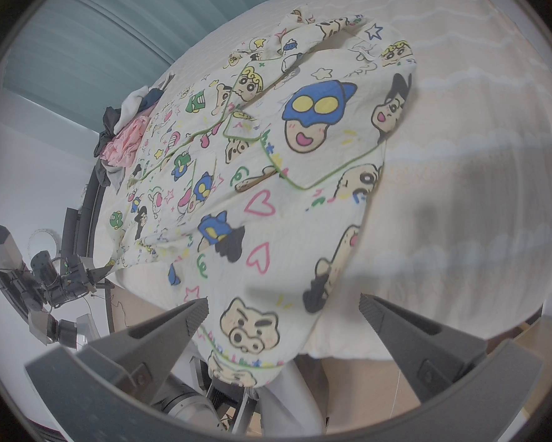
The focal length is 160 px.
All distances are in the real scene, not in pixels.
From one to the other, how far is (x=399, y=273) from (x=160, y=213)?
291 mm

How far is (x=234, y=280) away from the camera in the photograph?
0.400 ft

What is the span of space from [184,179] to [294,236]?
180mm

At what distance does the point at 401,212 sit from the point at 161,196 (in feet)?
0.993

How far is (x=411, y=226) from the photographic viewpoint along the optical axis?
8.3cm

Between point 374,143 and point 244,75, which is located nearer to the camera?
point 374,143

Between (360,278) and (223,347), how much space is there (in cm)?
12.3

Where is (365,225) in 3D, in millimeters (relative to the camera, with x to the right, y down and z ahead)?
(58, 3, 97)

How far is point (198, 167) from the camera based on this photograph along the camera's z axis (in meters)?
0.189

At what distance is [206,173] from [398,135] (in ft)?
0.635

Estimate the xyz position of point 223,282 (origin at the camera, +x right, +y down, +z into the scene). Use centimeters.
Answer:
(-4.4, 5.1, 12.6)

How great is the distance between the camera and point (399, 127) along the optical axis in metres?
0.094

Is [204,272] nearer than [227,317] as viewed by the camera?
No

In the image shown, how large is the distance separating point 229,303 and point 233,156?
13.8cm

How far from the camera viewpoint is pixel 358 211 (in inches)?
3.78

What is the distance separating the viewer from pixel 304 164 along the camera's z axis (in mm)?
112

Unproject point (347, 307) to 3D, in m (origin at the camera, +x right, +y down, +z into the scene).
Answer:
(0.046, 0.056, 0.091)

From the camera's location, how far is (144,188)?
0.269m

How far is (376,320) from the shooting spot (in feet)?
0.223

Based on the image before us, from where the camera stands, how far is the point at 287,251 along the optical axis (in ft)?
0.360

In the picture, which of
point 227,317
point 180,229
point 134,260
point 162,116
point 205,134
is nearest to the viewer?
point 227,317

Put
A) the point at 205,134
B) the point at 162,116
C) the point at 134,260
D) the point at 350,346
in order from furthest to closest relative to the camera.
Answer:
the point at 162,116
the point at 134,260
the point at 205,134
the point at 350,346
